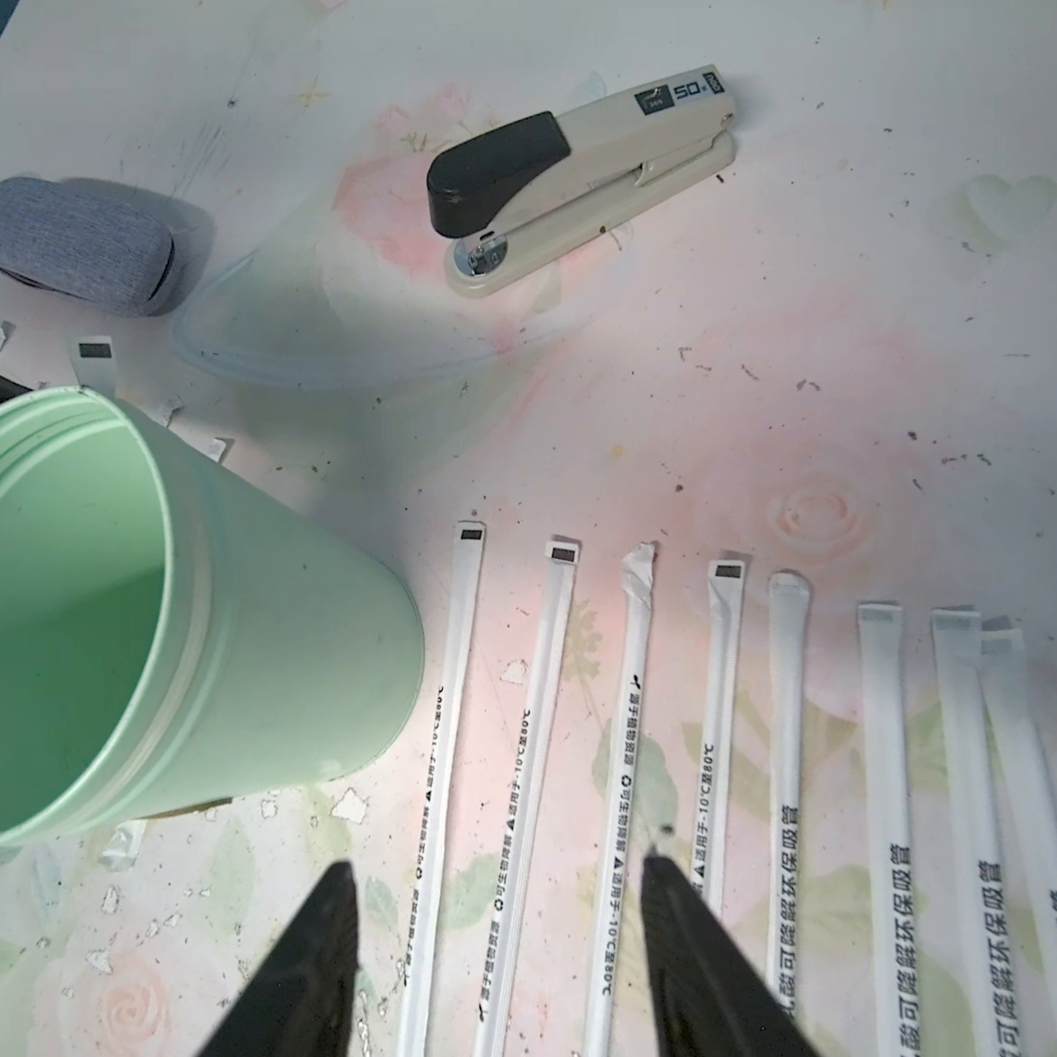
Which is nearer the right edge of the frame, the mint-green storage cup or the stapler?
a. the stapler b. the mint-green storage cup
a
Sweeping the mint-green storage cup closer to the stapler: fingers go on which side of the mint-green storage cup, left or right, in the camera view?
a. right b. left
b
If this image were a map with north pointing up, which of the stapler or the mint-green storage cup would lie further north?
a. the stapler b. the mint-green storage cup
a
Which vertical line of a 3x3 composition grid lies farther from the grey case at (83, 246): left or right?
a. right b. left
a
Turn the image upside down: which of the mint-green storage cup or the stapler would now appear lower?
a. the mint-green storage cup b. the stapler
b
